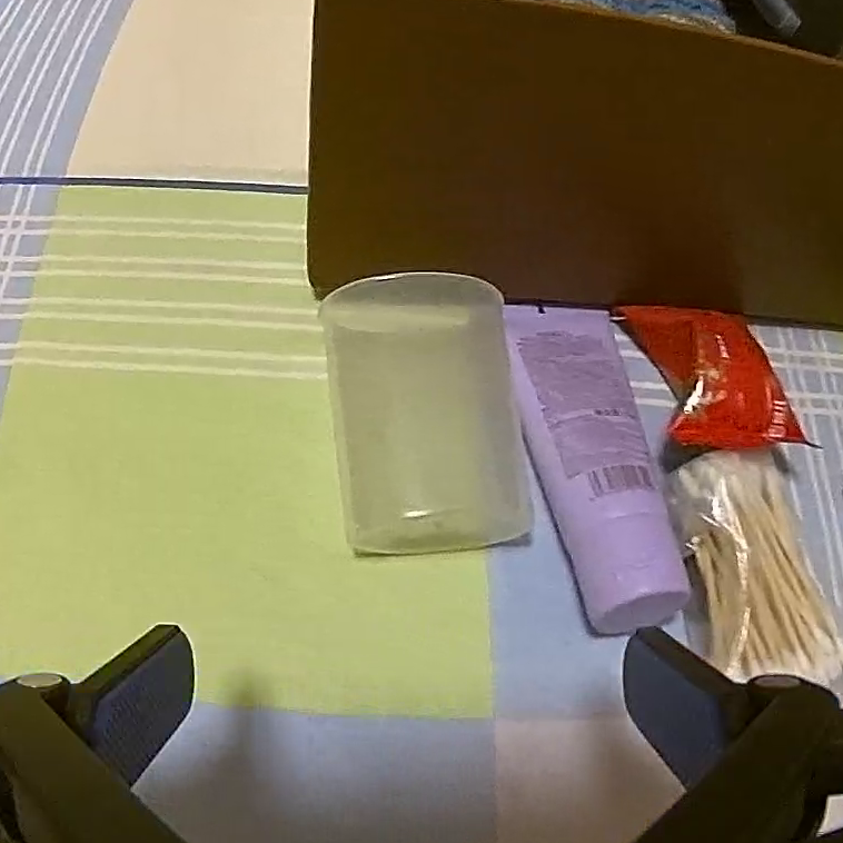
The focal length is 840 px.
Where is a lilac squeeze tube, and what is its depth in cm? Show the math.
Position in the image: (594, 470)
Endpoints: (538, 482), (649, 446)
Span in pixels = √((649 - 538)² + (482 - 446)²) = 117 px
True span ≈ 3.4 cm
Distance = focal length × true span / span in pixels = 840 × 3.4 / 117 = 24.4 cm
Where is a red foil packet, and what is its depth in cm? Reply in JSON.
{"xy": [720, 384], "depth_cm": 23.4}
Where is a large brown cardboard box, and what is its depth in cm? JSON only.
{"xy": [654, 176], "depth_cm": 20.7}
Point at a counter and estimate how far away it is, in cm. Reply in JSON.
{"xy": [9, 423], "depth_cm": 23.1}
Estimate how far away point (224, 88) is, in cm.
29.3
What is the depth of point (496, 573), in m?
0.232
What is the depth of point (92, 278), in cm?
25.4
